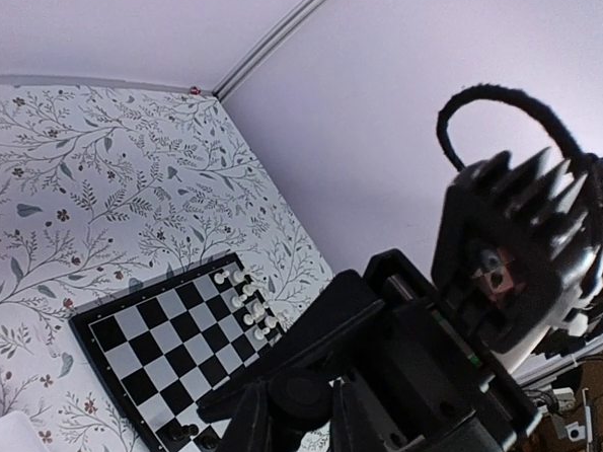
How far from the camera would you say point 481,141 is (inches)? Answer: It's about 24.0 in away.
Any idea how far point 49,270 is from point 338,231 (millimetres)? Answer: 610 mm
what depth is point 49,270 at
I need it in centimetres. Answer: I'd say 30.0 cm.
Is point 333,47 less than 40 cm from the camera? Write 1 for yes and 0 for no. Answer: 0
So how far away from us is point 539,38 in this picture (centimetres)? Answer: Roughly 51.0 cm from the viewpoint.
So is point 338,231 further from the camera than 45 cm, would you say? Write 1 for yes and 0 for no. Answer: 1
